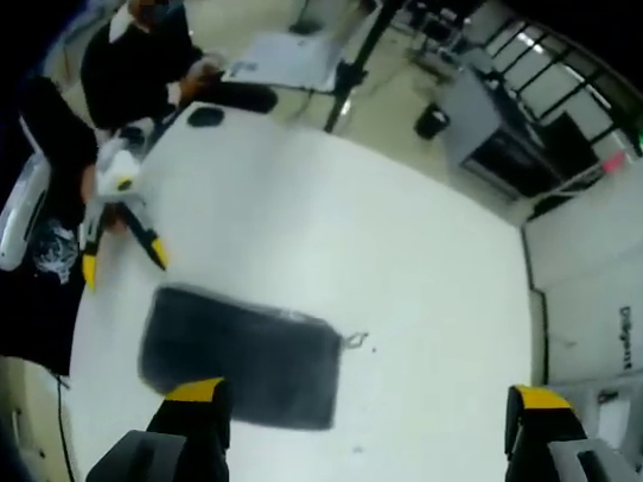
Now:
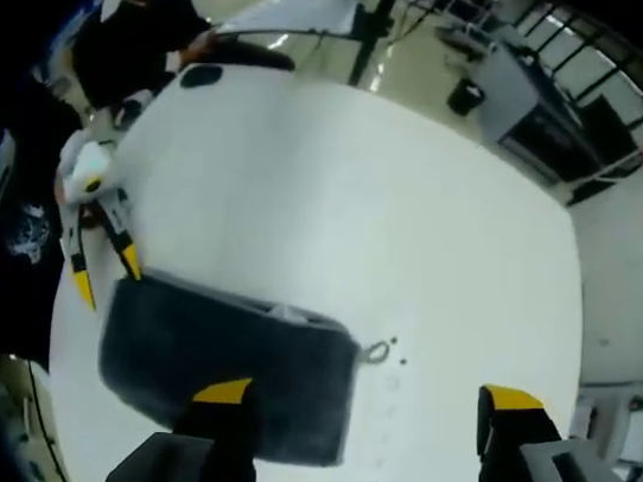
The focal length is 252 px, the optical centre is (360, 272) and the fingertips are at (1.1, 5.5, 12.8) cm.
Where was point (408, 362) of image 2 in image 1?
[378, 351]
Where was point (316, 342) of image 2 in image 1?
[312, 334]
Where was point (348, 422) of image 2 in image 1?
[337, 392]
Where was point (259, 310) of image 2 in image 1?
[270, 312]
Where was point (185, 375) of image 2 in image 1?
[211, 363]
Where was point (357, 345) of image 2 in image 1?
[340, 335]
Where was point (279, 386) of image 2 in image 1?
[286, 366]
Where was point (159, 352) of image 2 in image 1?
[189, 347]
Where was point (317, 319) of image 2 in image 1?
[312, 319]
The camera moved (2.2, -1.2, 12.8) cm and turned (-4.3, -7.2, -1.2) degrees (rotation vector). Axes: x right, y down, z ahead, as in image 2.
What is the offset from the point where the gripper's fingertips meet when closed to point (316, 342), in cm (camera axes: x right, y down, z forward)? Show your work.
Match in image 1: (312, 334)
Lens distortion: small
With the camera's turn undone = (312, 334) rotated by (4.3, 7.2, 1.2) degrees = (344, 313)
Parallax in y = 313 − 342 = -29 px
Pixels from centre = 313 − 272 = 41 px
Depth = (focal length × move down − pixels from centre × move ahead) / parallax = (252 × (-1.2) − 41 × 12.8) / (-29) = (-302.4 − 524.8) / (-29) = -827.2 / (-29) = 28.5 cm
Right of the camera ≈ -5.2 cm
Down from the camera ≈ 8.3 cm
Offset = (right, down, depth) − fingertips = (-5.2, 8.3, 28.5) − (1.1, 5.5, 12.8) = (-6.3, 2.8, 15.7) cm
Is that point where the fingertips would close? no
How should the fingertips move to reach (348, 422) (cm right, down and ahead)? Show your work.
Match in image 1: (337, 392)
Lens distortion: too large to triangulate
Depth ≈ 27.2 cm
Right of the camera ≈ -1.5 cm
Down from the camera ≈ 18.5 cm
Offset = (right, down, depth) − fingertips = (-1.5, 18.5, 27.2) − (1.1, 5.5, 12.8) = (-2.6, 13.0, 14.4) cm
Is that point where the fingertips would close? no
